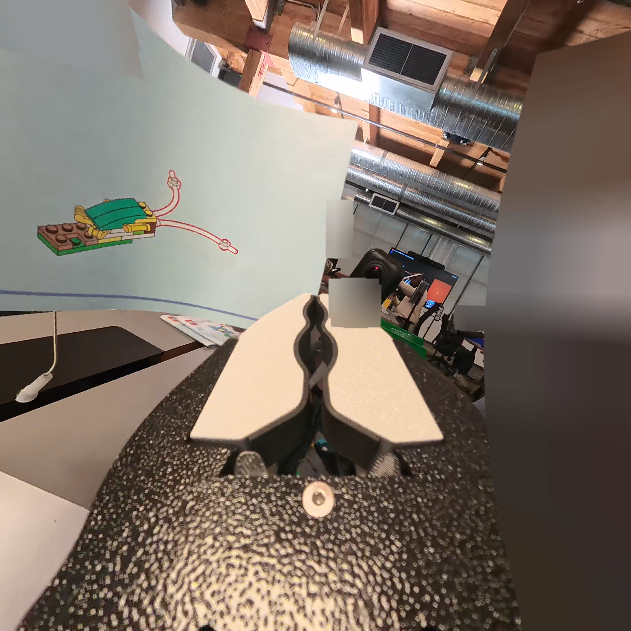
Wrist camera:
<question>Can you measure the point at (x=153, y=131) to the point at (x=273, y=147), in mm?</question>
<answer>56</answer>
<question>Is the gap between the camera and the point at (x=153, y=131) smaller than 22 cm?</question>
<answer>Yes</answer>
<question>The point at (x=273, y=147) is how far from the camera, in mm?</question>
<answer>143</answer>
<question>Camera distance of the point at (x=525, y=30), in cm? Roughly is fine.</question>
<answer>231</answer>
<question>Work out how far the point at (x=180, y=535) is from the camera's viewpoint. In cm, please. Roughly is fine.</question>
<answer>4</answer>
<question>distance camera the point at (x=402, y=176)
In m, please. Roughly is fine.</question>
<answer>4.69</answer>
